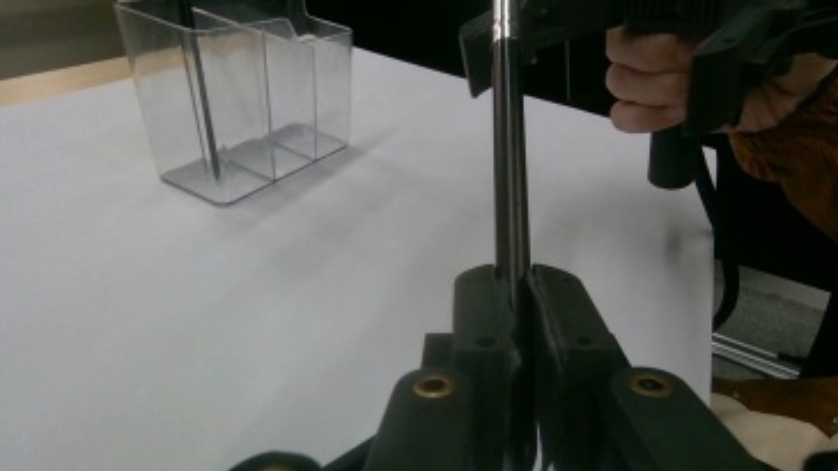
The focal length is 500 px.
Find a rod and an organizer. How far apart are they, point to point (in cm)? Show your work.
Rod: pixel (508, 95), depth ~ 11.1 cm
Organizer: pixel (242, 70), depth ~ 27.0 cm
Gap across the image ~ 15.0 cm
Depth gap = 27.0 - 11.1 = 15.9 cm
Straight-line distance = sqrt(gap across the image**2 + depth gap**2) = sqrt(15.0**2 + 15.9**2) = 21.9 cm
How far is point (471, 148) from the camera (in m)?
0.425
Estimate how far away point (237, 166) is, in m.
0.296
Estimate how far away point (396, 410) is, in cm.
6.6
